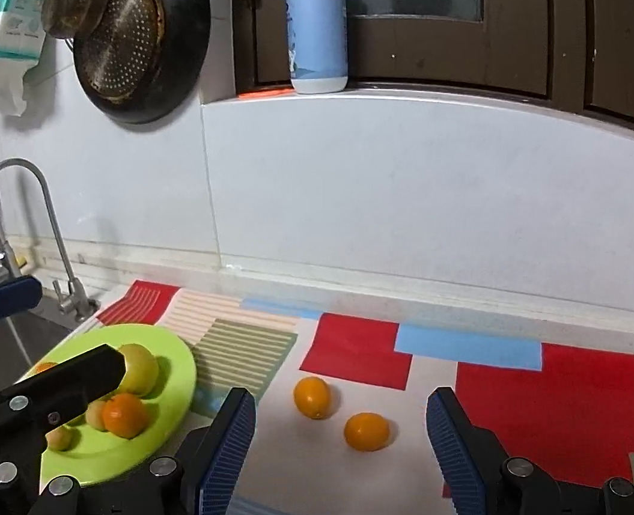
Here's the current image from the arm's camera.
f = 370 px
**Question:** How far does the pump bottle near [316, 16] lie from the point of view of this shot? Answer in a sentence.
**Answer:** Relative to the camera, the pump bottle near [316, 16] sits at a depth of 30.8 cm.

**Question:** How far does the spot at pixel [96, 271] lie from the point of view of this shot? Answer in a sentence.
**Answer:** Relative to the camera, the spot at pixel [96, 271] sits at a depth of 55.3 cm.

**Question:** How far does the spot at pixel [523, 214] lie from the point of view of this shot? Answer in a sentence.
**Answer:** Relative to the camera, the spot at pixel [523, 214] sits at a depth of 31.5 cm.

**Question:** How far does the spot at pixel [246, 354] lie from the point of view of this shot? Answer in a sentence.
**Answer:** Relative to the camera, the spot at pixel [246, 354] sits at a depth of 37.7 cm.

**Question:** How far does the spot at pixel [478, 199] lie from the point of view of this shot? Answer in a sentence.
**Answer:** Relative to the camera, the spot at pixel [478, 199] sits at a depth of 32.7 cm.

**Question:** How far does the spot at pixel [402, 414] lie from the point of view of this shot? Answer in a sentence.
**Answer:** Relative to the camera, the spot at pixel [402, 414] sits at a depth of 29.4 cm.

